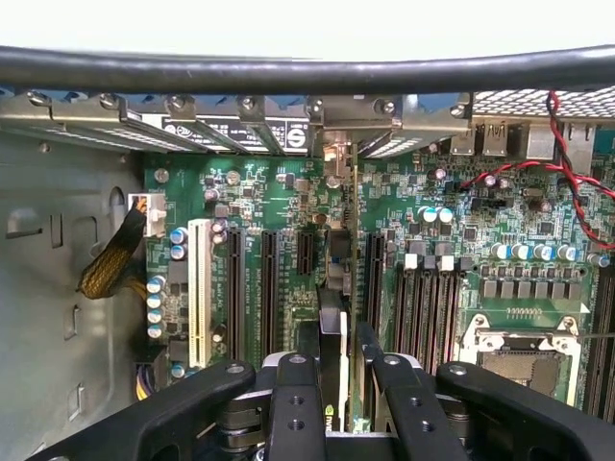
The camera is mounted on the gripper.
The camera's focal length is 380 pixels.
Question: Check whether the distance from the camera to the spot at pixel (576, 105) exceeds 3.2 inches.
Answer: yep

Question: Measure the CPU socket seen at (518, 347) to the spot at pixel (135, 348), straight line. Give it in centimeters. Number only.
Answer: 23.6

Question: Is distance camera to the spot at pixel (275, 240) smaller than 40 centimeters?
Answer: yep

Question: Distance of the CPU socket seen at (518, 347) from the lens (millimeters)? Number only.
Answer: 231

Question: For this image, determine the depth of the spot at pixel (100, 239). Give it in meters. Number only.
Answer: 0.192

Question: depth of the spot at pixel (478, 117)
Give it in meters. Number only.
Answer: 0.183

